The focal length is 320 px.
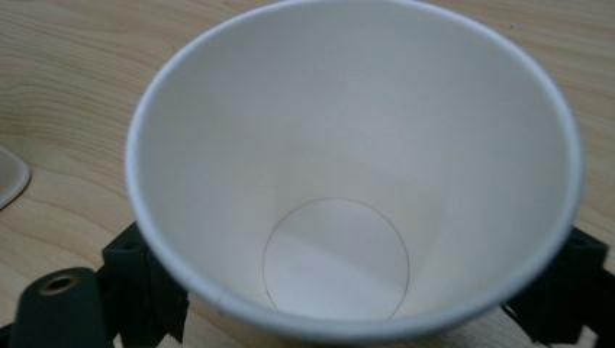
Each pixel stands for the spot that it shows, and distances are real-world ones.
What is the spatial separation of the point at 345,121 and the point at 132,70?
0.548 feet

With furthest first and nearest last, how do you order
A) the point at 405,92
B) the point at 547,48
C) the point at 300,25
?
1. the point at 547,48
2. the point at 405,92
3. the point at 300,25

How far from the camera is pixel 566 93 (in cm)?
16.7

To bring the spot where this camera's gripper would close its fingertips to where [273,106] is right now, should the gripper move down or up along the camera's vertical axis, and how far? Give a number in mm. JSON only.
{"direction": "up", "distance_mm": 23}

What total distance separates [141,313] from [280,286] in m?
0.042

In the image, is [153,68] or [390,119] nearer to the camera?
[390,119]

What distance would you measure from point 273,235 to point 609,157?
0.512 ft

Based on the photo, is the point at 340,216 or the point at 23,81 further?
the point at 23,81

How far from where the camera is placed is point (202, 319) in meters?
0.111

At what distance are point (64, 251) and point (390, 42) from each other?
147 millimetres

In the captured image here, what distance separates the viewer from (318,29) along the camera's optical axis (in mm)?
66

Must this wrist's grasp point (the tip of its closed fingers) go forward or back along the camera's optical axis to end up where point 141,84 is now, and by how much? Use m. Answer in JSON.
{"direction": "forward", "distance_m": 0.079}

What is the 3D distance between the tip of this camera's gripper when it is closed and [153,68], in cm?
15.6

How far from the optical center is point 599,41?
191mm

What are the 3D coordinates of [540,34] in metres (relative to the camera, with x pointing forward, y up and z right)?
(0.199, 0.089, 0.148)

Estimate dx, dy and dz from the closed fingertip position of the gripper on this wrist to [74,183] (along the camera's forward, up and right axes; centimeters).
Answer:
(3.8, 0.2, -12.0)

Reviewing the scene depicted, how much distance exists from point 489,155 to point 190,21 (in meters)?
0.237

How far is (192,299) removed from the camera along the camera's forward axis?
4.54 inches

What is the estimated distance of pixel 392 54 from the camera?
0.079 m

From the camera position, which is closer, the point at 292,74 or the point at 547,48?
the point at 292,74

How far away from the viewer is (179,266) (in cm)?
3.9

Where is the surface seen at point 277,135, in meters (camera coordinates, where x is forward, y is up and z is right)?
(0.082, 0.010, -0.008)

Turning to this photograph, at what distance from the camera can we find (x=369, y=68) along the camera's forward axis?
8.6 cm

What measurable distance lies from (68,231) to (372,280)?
0.423ft

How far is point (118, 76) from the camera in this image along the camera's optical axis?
19.8 cm

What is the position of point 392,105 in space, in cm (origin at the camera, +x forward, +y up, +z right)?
(9.1, 2.0, 2.5)

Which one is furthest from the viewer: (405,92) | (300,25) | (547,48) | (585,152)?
(547,48)
